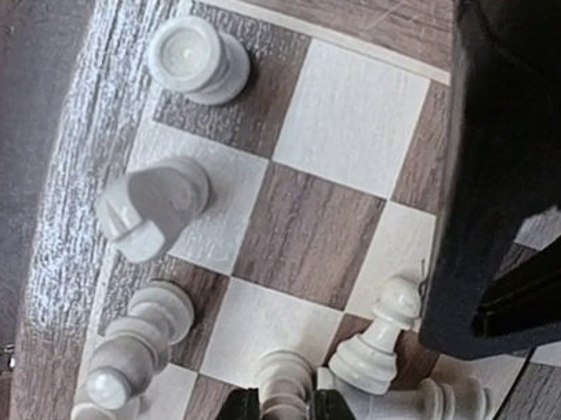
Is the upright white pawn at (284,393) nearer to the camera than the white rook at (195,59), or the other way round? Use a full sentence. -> Looking at the white rook at (195,59) and the upright white pawn at (284,393), what sits nearer the lens is the white rook.
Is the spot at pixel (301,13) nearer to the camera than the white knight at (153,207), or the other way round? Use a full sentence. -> Looking at the white knight at (153,207) and the spot at pixel (301,13), what sits nearer the lens is the white knight at (153,207).
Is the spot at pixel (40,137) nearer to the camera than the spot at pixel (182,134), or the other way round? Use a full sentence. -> Looking at the spot at pixel (182,134) and the spot at pixel (40,137), what sits nearer the lens is the spot at pixel (182,134).
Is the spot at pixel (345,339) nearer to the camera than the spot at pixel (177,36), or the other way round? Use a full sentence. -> Looking at the spot at pixel (177,36) and the spot at pixel (345,339), what sits nearer the lens is the spot at pixel (177,36).
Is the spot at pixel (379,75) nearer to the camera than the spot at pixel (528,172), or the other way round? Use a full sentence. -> Looking at the spot at pixel (528,172) and the spot at pixel (379,75), what sits nearer the lens is the spot at pixel (528,172).
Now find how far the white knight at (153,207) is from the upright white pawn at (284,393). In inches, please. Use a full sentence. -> The upright white pawn at (284,393) and the white knight at (153,207) are 2.1 inches apart.
